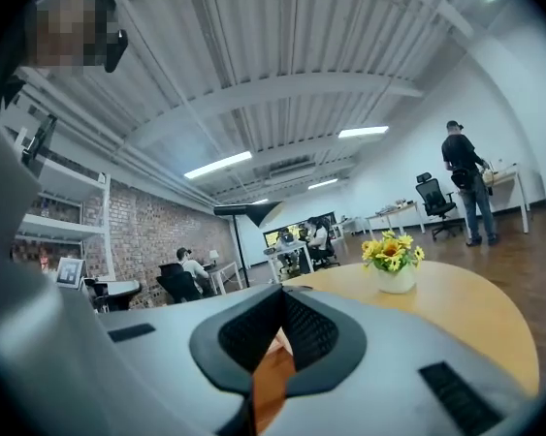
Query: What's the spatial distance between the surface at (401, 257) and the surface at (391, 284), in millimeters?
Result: I'd say 106 millimeters.
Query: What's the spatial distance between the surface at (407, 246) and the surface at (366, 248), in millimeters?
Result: I'd say 142 millimeters.
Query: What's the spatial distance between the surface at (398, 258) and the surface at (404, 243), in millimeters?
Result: I'd say 60 millimeters.
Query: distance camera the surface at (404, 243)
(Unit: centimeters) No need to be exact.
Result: Approximately 33 centimeters.
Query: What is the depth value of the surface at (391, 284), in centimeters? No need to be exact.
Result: Close to 35 centimeters.
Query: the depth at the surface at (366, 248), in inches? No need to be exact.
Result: Approximately 18 inches.
